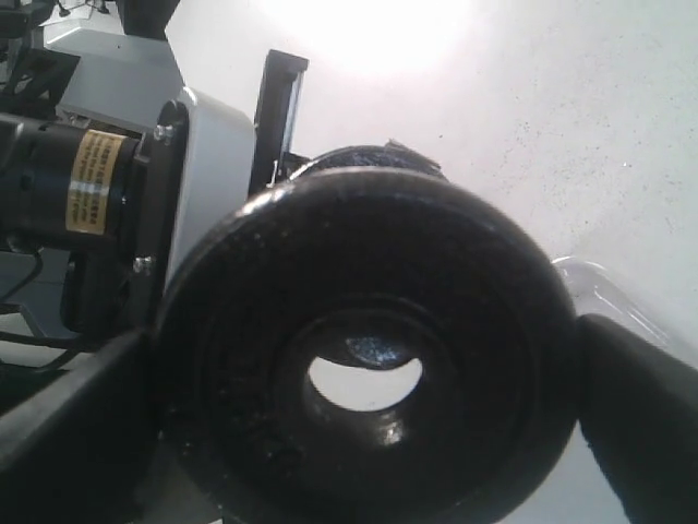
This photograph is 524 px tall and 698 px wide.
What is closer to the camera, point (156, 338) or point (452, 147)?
point (156, 338)

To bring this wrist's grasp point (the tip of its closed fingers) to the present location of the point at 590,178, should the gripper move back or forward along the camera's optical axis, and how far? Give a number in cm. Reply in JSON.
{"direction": "forward", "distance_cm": 23.1}

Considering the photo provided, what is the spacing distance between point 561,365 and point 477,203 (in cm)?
3.3

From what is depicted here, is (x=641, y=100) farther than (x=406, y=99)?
No

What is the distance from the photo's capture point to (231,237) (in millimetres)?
92

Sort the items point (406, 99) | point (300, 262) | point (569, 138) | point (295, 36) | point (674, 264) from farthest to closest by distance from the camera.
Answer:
point (295, 36) > point (406, 99) > point (569, 138) > point (674, 264) > point (300, 262)

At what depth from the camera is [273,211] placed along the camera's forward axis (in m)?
0.09

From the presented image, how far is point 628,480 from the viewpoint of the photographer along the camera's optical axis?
0.287 feet

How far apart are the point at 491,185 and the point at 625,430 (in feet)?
1.07

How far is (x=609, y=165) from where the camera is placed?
0.35 metres

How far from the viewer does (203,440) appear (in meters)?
0.10

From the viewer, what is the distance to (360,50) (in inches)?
22.18

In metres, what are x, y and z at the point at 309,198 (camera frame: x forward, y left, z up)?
(0.091, 0.006, 0.007)

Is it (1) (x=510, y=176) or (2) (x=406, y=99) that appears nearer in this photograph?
(1) (x=510, y=176)

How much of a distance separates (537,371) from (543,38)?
376 mm

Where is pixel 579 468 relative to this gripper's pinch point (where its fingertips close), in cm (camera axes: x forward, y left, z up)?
(18.0, -12.9, -9.6)

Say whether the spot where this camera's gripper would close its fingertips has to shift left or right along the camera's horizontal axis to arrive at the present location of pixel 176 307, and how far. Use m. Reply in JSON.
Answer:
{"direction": "left", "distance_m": 0.029}

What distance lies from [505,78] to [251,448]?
38.8 cm

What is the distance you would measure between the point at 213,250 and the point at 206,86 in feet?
2.49

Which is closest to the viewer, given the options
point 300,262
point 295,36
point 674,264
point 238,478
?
point 238,478

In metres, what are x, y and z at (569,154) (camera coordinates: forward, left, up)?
(0.366, -0.151, 0.056)

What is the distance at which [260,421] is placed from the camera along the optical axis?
97 millimetres

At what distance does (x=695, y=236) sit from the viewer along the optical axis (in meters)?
0.30

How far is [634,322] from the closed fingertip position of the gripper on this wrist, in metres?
0.25

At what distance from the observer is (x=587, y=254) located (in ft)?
1.10

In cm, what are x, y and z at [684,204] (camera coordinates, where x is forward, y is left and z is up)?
(30.9, -19.2, 1.9)

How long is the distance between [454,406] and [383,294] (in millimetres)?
25
